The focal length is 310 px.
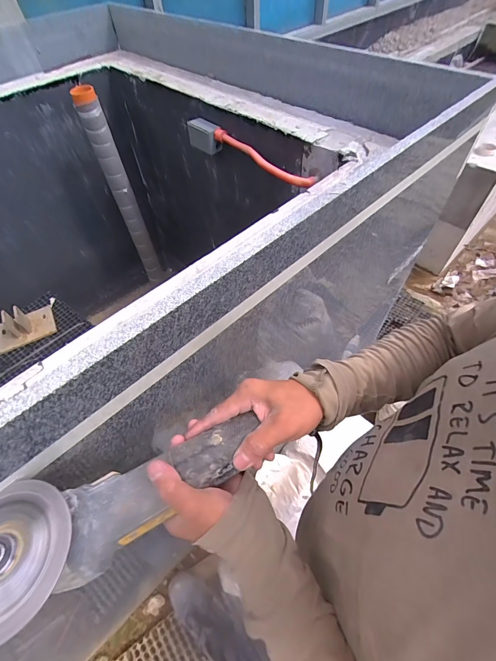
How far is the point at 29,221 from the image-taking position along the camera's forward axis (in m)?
1.362

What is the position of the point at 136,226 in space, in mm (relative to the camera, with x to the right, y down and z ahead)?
(-546, -506, 1516)

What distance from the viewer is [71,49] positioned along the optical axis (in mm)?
1152

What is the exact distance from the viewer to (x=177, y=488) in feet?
0.894

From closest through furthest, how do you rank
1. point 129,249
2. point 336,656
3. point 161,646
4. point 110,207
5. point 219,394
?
1. point 336,656
2. point 219,394
3. point 161,646
4. point 110,207
5. point 129,249

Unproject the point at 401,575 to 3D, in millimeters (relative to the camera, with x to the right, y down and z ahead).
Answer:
(89, 142, 185)

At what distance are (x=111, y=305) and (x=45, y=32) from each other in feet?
3.991

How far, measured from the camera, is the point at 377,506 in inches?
9.60

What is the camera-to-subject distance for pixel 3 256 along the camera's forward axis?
1367 mm

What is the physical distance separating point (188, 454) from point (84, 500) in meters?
0.099

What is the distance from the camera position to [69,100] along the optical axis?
1.173m

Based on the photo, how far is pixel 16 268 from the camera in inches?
56.43

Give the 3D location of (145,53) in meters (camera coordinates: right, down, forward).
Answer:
(-0.353, -0.954, 1.060)

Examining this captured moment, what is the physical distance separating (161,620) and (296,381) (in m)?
1.250

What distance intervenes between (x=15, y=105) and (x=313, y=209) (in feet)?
4.189

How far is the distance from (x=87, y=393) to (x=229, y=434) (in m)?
0.138

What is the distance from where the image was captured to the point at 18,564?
0.795 ft

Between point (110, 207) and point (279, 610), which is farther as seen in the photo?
point (110, 207)

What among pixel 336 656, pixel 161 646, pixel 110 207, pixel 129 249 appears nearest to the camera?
pixel 336 656

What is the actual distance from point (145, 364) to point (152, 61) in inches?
49.31

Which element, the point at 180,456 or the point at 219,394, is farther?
the point at 219,394

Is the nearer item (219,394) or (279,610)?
(279,610)

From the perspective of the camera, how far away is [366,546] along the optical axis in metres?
0.228
